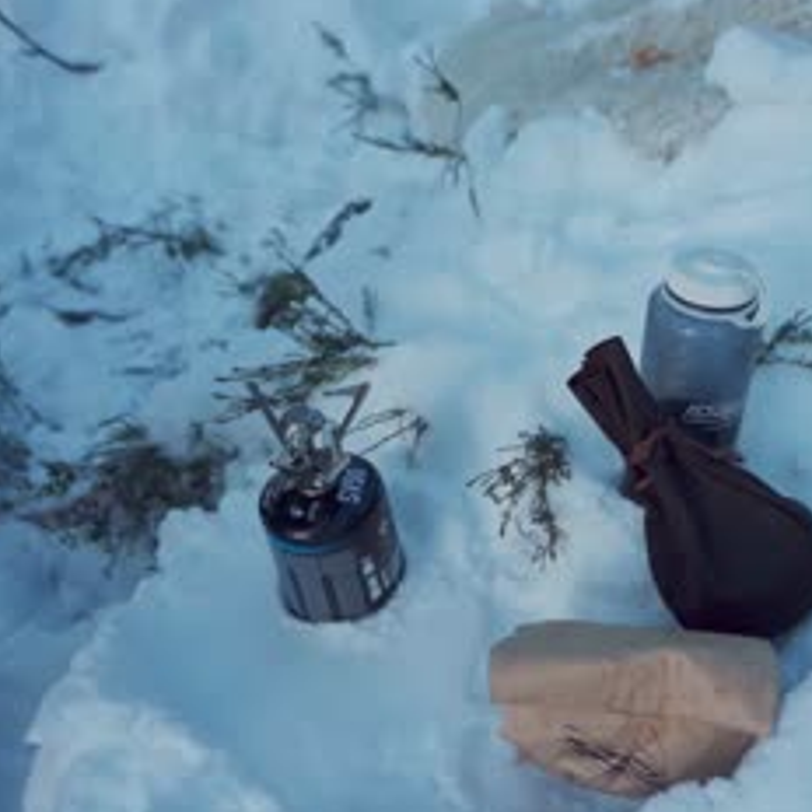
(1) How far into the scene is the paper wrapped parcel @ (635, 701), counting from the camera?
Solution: Approx. 0.734 meters.
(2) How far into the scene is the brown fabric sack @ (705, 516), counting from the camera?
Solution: Approx. 0.813 meters.
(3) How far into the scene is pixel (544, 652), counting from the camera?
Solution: Approx. 0.746 meters.
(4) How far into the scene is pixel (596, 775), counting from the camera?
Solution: Approx. 0.759 meters.
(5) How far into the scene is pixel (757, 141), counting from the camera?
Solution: Approx. 1.139 meters.
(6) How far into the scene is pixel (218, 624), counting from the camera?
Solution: Approx. 0.873 meters.
